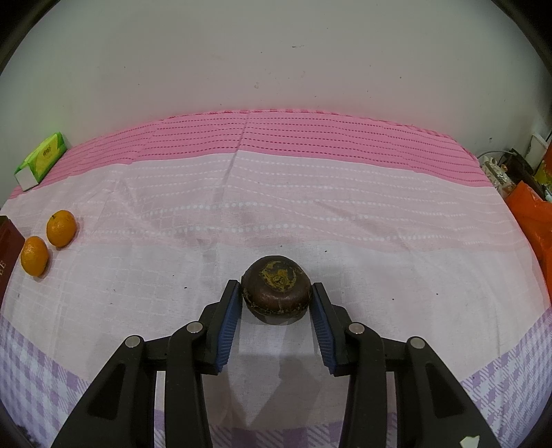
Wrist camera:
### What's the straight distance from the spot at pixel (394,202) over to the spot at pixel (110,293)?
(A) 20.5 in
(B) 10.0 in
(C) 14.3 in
B

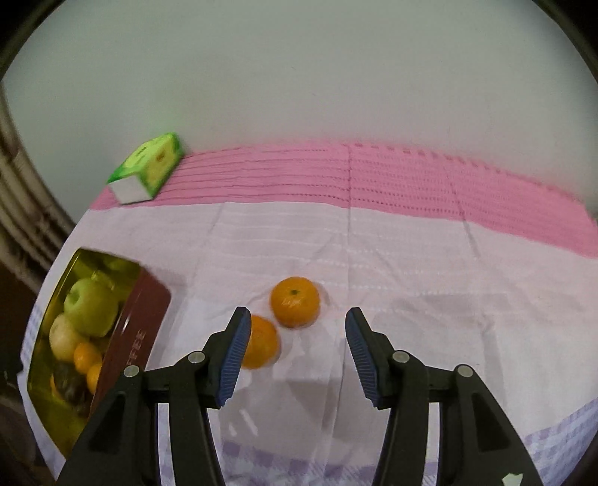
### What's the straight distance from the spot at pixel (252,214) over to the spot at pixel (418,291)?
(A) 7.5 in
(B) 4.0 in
A

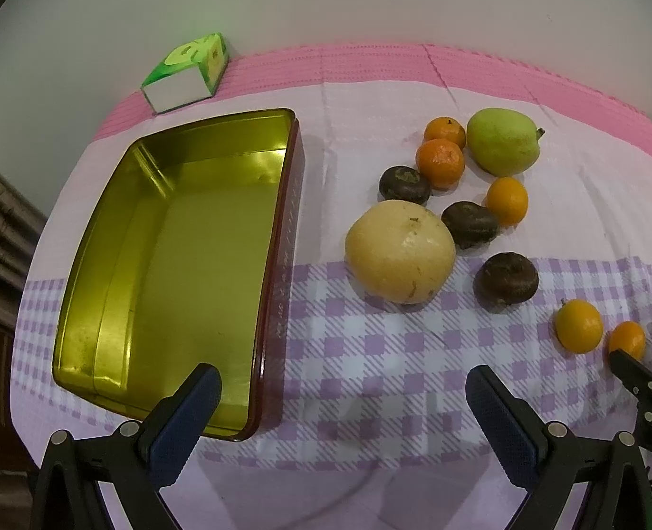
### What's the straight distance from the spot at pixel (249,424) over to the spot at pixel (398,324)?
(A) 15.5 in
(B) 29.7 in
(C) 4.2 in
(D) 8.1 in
C

